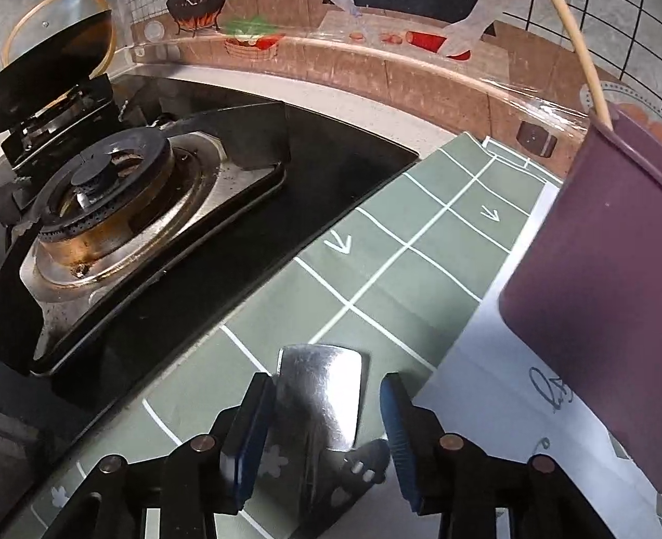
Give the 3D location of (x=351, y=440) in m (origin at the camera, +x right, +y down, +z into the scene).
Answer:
(0.008, 0.065, 0.109)

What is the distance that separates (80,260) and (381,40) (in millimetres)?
313

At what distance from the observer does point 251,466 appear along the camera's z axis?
73 millimetres

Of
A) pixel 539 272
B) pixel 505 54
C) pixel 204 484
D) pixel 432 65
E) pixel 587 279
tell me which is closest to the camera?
pixel 204 484

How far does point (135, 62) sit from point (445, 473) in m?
0.954

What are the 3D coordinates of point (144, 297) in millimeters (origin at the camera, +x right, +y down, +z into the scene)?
(-95, 12, 144)

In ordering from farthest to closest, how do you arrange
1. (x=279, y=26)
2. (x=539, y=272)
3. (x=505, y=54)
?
(x=279, y=26)
(x=505, y=54)
(x=539, y=272)

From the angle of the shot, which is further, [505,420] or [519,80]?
[519,80]

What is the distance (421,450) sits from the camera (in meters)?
0.071

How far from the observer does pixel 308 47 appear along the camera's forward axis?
0.987 feet

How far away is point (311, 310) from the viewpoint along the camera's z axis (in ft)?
0.459

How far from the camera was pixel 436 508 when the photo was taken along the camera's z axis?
0.188 feet

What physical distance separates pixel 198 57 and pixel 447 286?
0.549 metres

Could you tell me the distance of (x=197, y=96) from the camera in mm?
321

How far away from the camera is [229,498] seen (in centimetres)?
5.9

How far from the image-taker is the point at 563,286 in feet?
0.335

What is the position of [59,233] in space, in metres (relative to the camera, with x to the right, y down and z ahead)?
(-0.158, -0.026, 0.137)

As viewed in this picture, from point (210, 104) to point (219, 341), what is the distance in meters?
0.279

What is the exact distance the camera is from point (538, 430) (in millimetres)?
106

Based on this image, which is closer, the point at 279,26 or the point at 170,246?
the point at 170,246

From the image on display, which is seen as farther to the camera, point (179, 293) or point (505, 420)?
point (179, 293)

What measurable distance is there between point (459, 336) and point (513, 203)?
122 mm

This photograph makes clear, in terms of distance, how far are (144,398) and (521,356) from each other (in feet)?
0.565
